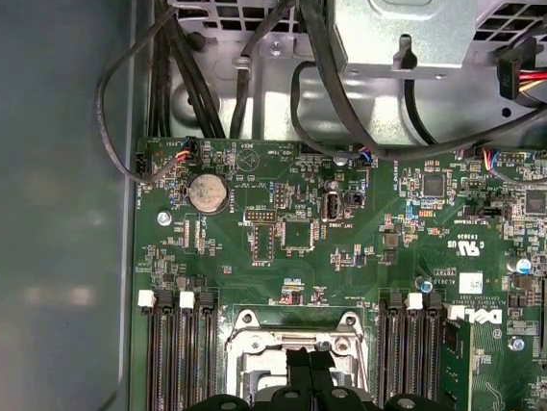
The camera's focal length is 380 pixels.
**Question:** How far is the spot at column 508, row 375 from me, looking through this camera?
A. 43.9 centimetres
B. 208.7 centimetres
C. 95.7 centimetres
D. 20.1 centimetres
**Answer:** D.

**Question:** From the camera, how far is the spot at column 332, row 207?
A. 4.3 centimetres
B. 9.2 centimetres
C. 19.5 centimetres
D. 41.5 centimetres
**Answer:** C.

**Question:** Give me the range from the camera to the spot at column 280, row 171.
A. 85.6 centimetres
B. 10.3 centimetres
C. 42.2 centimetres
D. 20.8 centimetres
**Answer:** D.

